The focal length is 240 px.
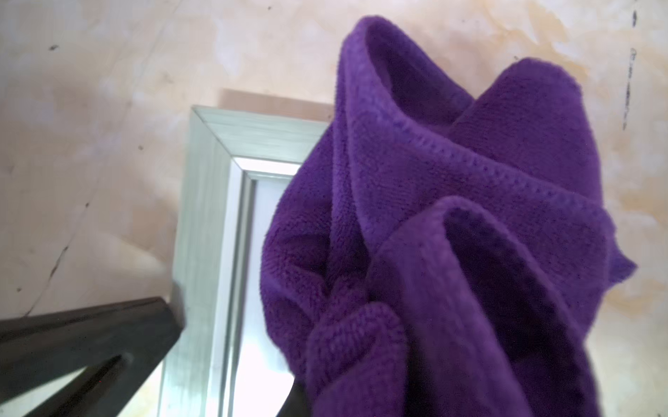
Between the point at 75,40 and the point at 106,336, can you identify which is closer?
the point at 106,336

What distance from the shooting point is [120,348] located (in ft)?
0.269

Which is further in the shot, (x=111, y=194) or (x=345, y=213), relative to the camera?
(x=111, y=194)

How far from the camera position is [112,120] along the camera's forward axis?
112 mm

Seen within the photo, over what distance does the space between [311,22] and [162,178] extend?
0.101 meters

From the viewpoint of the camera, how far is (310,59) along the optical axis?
0.116 meters

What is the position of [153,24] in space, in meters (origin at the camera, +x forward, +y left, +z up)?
(0.113, 0.086, 0.082)

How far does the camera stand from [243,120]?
107 millimetres

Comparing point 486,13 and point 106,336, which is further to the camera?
point 486,13

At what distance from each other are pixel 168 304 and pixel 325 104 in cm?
10.6

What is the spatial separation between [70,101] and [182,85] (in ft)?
0.168

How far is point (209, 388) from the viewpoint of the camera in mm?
104

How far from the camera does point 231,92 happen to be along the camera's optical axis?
0.374 ft

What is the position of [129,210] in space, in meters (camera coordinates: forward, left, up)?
(0.112, 0.095, -0.001)

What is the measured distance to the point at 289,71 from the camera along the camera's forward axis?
0.116 m

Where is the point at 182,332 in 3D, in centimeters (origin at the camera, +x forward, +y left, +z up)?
(10.3, 6.5, -5.0)

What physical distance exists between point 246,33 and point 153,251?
0.107m

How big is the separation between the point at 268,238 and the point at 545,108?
11.3 cm

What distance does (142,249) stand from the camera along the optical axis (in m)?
0.112

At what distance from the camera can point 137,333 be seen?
0.086 m

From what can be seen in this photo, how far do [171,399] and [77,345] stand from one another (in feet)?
0.165
